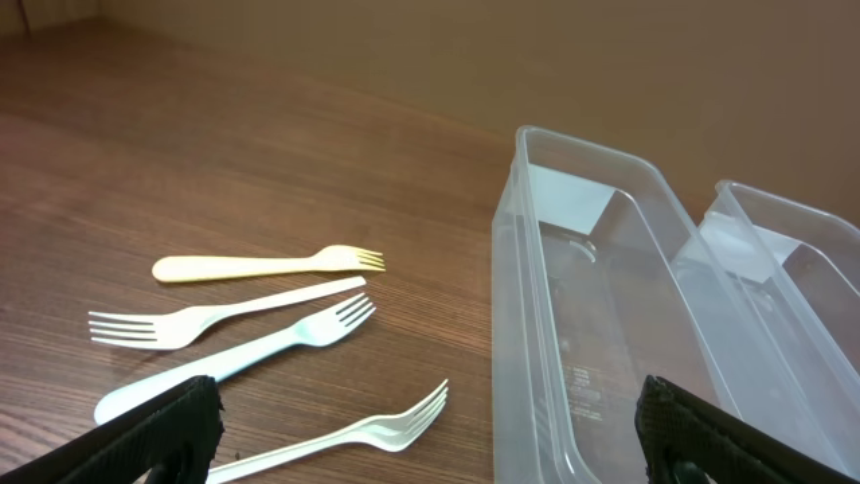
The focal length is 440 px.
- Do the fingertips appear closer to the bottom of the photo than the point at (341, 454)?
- No.
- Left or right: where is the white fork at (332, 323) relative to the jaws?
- Left, judging by the image.
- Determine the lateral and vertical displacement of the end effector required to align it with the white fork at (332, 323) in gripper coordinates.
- It's 2.6 inches left and 4.1 inches down.
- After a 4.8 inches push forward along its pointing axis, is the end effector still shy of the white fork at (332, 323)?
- yes
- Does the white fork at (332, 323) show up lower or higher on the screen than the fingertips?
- The white fork at (332, 323) is higher in the frame.
